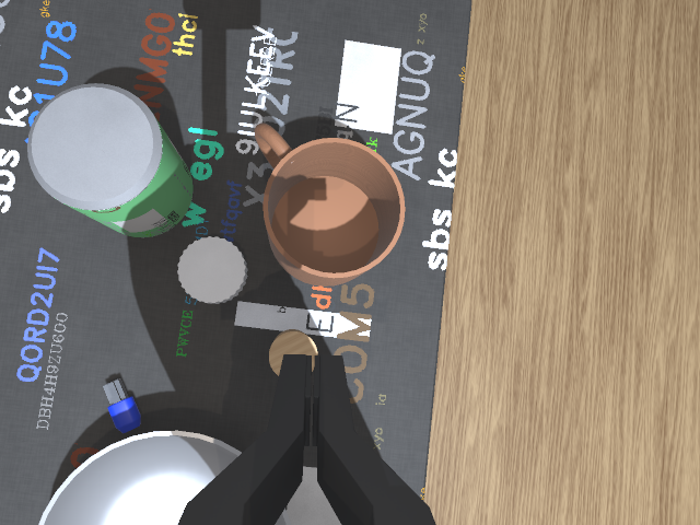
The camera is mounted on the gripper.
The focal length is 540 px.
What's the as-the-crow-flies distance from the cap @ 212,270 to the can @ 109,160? Around 11.3 cm, point to point.
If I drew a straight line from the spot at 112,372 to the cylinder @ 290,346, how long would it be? Estimated: 15.2 cm.
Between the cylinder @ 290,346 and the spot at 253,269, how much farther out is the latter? The spot at 253,269 is farther by 7.8 cm.
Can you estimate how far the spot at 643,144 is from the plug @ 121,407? Just about 121.3 cm.
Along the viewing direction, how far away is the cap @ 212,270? Looks like 38.2 cm.
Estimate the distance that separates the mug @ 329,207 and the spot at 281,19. The distance is about 15.9 cm.
